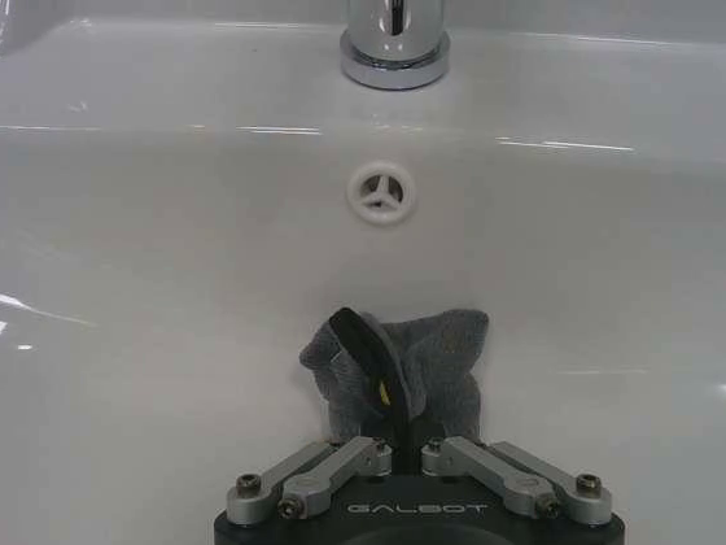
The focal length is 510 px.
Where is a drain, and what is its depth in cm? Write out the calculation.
Pixel: (379, 188)
Edges: (348, 192), (415, 192)
Size in pixels = 415 - 348 = 67 px
True size ≈ 2.9 cm
Depth = focal length · true size / size in pixels = 510 · 2.9 / 67 = 22.1 cm
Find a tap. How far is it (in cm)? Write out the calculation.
Pixel: (394, 42)
Edges: (341, 44), (449, 44)
Size in pixels = 449 - 341 = 108 px
True size ≈ 4.9 cm
Depth = focal length · true size / size in pixels = 510 · 4.9 / 108 = 23.1 cm
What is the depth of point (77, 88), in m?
0.229
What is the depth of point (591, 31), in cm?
24.9
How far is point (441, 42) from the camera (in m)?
0.229
